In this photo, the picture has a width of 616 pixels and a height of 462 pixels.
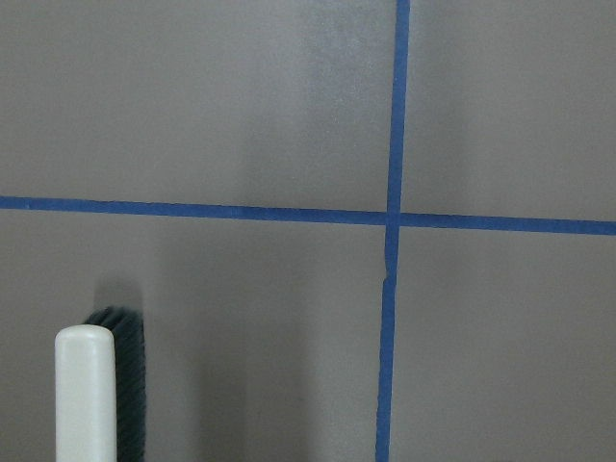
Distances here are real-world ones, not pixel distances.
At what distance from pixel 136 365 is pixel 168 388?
0.031 metres

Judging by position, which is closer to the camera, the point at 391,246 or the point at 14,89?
the point at 391,246

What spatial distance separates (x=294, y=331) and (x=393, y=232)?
0.106 metres

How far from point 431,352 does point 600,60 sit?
0.246 m

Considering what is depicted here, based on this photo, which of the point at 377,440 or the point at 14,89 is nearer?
the point at 377,440

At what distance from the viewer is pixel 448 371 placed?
12.91 inches

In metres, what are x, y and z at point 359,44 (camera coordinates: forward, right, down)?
(0.335, 0.038, -0.139)

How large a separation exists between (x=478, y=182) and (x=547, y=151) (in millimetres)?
54

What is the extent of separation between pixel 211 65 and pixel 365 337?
0.780 feet

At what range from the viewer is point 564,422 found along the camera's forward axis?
12.67 inches

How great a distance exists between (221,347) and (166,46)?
23.7 centimetres

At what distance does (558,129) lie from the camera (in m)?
0.324

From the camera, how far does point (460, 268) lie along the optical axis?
0.328m

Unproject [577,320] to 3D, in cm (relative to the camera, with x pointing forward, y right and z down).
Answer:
(32.2, 19.5, 6.6)

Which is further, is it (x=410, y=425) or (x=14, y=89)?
(x=14, y=89)

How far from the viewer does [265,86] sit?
1.114 ft

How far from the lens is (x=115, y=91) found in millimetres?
348

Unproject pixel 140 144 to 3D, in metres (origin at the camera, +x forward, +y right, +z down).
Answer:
(0.347, -0.132, -0.066)

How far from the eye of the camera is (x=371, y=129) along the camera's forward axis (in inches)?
13.13

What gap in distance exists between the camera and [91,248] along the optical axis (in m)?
0.349

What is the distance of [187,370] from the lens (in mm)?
343
